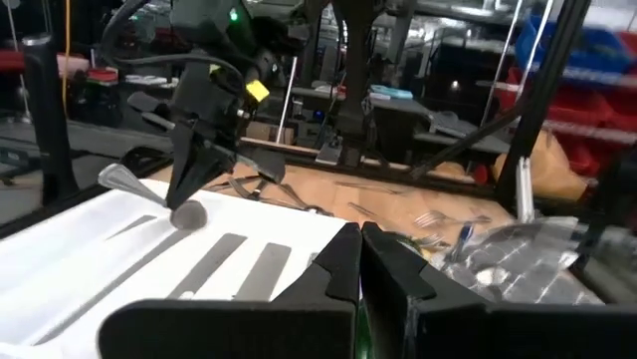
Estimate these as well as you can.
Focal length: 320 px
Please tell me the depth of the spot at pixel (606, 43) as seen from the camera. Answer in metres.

2.212 metres.

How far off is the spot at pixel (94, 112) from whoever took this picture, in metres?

3.544 metres, roughly.

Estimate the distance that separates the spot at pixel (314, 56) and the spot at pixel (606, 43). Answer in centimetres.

Roughly 234.6 centimetres in a straight line.

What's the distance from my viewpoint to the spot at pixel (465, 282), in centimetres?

Maybe 37.9 centimetres.

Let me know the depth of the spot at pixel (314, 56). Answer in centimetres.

110.6 centimetres, roughly.

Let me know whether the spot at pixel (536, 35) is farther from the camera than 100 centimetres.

Yes.

